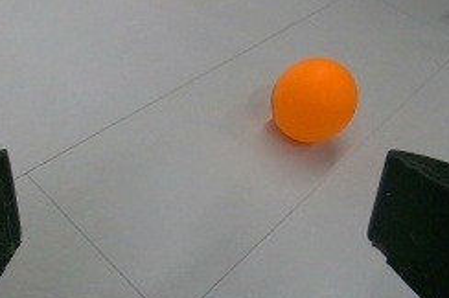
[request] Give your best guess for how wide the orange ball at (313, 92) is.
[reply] 3.7 centimetres
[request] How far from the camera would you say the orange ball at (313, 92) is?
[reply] 17.9 centimetres
